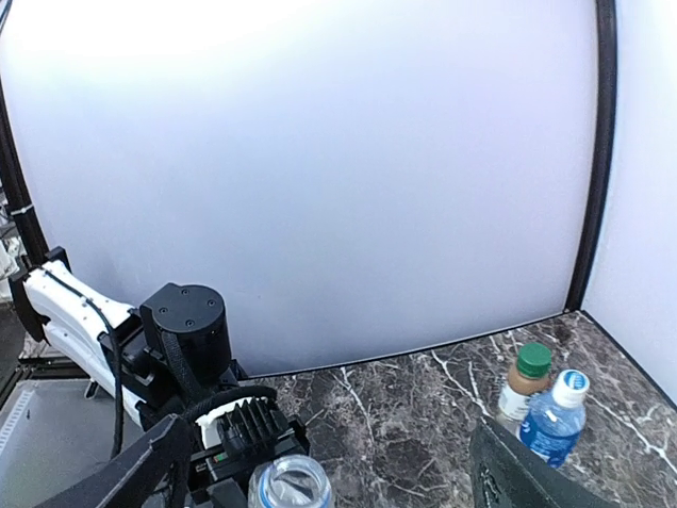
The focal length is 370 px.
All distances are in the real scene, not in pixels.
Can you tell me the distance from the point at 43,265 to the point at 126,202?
0.160 meters

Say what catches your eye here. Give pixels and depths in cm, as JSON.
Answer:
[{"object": "green cap", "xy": [534, 358], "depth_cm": 35.3}, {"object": "blue-labelled capped bottle", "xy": [556, 416], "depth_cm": 27.8}]

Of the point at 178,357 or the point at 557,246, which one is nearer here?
the point at 178,357

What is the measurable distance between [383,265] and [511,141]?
29.5 centimetres

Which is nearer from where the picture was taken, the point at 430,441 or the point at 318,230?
the point at 430,441

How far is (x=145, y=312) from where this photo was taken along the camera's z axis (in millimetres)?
251

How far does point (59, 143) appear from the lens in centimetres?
41.6

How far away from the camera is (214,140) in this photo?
463mm

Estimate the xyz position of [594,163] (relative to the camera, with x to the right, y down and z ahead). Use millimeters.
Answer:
(488, -172, 563)

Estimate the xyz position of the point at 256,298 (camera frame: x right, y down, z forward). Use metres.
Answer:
(-0.134, 0.073, 0.582)

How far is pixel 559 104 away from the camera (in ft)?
1.676

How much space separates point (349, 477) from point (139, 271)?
44.3 cm

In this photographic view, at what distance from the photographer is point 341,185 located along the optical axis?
520mm

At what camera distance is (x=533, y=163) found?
1.807 feet

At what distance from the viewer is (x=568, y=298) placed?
695 mm

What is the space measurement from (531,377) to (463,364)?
0.229 meters

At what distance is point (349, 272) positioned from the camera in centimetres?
58.4

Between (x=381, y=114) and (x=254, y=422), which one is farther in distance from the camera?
(x=381, y=114)
